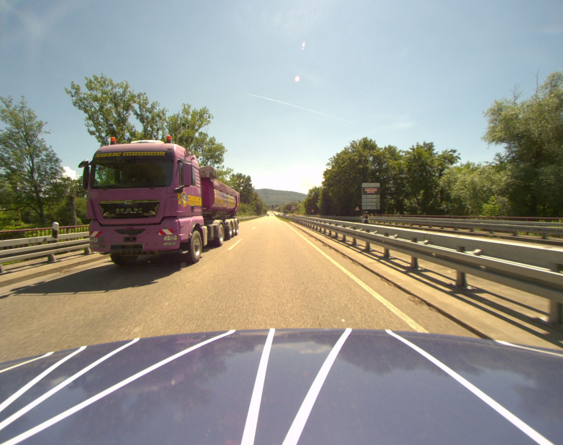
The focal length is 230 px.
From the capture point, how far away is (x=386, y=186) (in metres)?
40.3

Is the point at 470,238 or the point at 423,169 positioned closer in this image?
the point at 470,238

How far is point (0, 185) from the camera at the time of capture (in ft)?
115

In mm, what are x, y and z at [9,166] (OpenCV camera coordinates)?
(-44526, -9133, 34786)

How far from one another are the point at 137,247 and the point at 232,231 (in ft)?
28.0

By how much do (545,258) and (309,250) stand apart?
27.9 ft

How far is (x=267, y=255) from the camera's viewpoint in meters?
8.81

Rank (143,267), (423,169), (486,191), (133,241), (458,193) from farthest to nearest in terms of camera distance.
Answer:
(423,169), (458,193), (486,191), (143,267), (133,241)

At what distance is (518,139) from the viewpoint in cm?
2561

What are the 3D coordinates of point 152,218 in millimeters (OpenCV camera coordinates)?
(-3375, -109, 5733)

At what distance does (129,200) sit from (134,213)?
342 millimetres

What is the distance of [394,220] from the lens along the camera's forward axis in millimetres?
27595

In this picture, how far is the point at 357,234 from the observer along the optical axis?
32.0ft

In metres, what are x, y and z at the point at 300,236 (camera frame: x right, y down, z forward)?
(1.27, 0.94, 15.78)

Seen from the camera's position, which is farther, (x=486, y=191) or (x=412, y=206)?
(x=412, y=206)

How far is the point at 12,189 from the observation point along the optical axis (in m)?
33.4

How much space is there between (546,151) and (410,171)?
13.4 metres

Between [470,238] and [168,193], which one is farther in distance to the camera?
[470,238]

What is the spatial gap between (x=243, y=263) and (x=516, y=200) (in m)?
34.0

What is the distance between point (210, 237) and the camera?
9.38 m

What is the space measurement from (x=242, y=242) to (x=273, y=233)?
4.41 metres

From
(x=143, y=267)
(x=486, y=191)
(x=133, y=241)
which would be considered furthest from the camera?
(x=486, y=191)

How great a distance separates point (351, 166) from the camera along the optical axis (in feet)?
136
